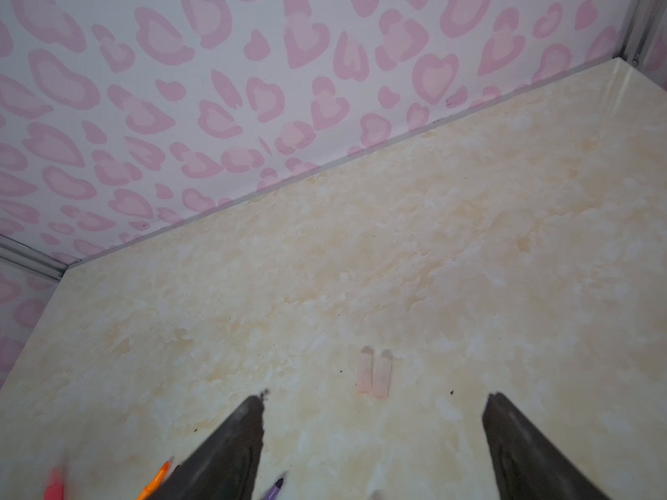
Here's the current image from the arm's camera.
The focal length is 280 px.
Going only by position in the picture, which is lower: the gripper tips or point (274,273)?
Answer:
The gripper tips.
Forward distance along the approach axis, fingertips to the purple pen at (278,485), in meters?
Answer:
0.09 m.
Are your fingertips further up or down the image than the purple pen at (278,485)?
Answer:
Up.
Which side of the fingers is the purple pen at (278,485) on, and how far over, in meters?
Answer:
Left: 0.09 m.
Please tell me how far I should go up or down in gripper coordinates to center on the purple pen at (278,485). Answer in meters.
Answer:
Down: 0.22 m.
